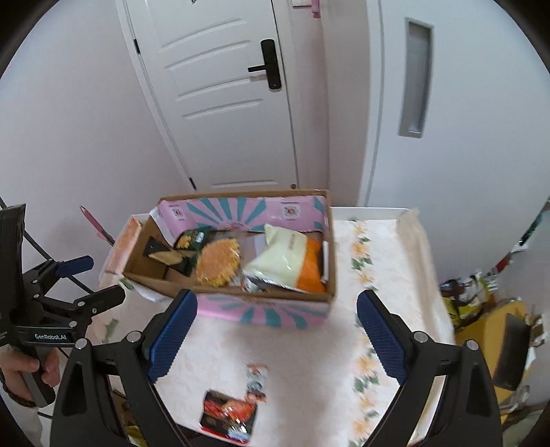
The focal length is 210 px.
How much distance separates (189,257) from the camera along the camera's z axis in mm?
380

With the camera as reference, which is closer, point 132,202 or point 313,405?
point 313,405

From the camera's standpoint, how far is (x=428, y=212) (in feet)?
1.250

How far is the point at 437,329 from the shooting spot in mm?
211

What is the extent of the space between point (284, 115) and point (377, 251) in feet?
3.001

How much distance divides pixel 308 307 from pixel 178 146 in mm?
1309

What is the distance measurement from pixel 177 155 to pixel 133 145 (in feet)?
1.179

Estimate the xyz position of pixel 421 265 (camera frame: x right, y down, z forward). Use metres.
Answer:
(0.231, 0.049, 0.275)

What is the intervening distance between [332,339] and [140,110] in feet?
4.395

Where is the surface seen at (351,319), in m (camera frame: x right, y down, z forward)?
(0.111, 0.125, 0.278)

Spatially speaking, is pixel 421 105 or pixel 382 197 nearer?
pixel 421 105

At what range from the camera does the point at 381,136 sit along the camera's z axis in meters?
0.273

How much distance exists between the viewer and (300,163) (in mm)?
1209

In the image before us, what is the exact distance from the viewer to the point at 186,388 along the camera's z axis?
23.8 cm

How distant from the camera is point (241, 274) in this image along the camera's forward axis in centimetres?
31.6

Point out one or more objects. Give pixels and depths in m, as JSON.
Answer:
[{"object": "white door", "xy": [220, 96], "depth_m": 0.906}, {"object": "cardboard box", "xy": [237, 296], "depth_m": 0.226}, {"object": "bagged round waffle", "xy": [217, 263], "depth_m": 0.325}, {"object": "floral cloth", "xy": [385, 261], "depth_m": 0.327}]

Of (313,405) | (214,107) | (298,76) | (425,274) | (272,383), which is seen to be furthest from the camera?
(214,107)

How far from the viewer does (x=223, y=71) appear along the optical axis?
788 mm
